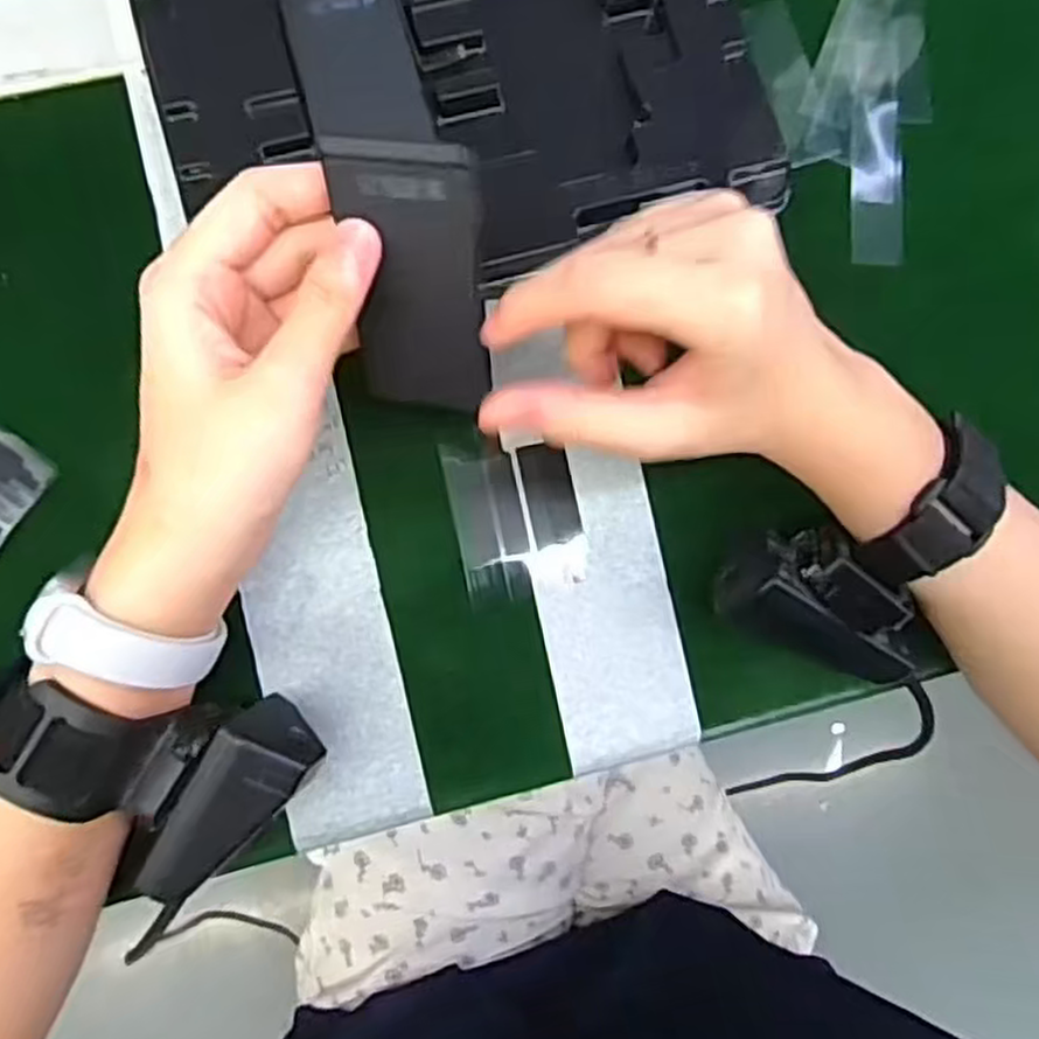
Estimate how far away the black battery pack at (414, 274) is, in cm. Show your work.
Endpoints: (394, 141), (449, 409)
Real span ≈ 8.2 cm
Span in pixels = sqrt((449 - 394)^2 + (409 - 141)^2) = 274 px
Focal length ≈ 890 px
Distance from the camera = focal length * real span / span in pixels = 890 * 8.2 / 274 = 26.6 cm
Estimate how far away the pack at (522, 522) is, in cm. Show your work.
Endpoints: (513, 454), (513, 601)
Real span ≈ 5.6 cm
Span in pixels = 601 - 454 = 147 px
Distance from the camera = focal length * real span / span in pixels = 890 * 5.6 / 147 = 33.9 cm
